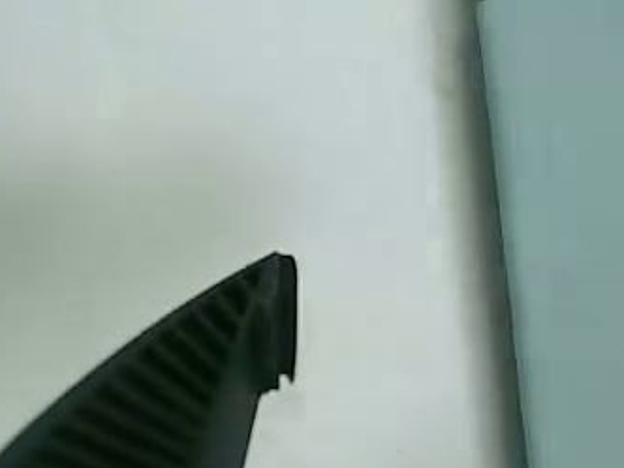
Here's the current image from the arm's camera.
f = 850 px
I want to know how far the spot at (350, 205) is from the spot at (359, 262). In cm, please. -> About 1.4 centimeters.
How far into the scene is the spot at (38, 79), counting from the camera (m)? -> Depth: 0.192 meters.
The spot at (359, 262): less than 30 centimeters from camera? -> Yes
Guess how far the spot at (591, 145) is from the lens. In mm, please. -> It's roughly 201 millimeters from the lens.
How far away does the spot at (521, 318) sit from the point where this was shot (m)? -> Its depth is about 0.206 meters.
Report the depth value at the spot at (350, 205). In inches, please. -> Maybe 8.1 inches.
